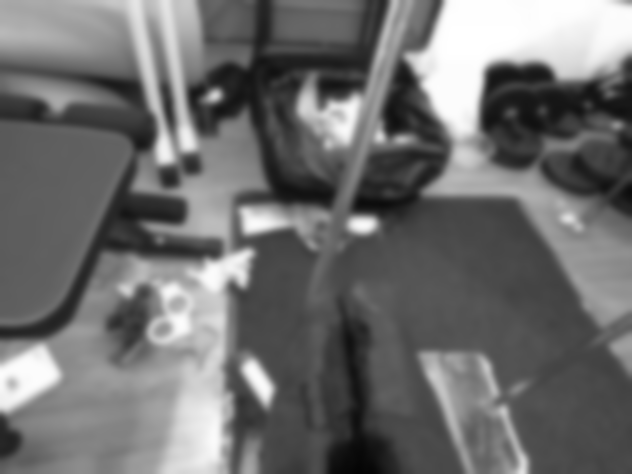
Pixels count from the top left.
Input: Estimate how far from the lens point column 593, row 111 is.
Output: 153.2 centimetres
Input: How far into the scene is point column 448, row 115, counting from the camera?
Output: 134.1 centimetres
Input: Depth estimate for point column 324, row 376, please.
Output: 6.8 centimetres
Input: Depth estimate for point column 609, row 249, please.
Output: 112.6 centimetres
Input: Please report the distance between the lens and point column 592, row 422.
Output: 79.7 centimetres
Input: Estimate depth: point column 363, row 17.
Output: 125.8 centimetres
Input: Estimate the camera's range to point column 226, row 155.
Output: 119.4 centimetres
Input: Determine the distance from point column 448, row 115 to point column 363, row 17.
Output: 41.7 centimetres
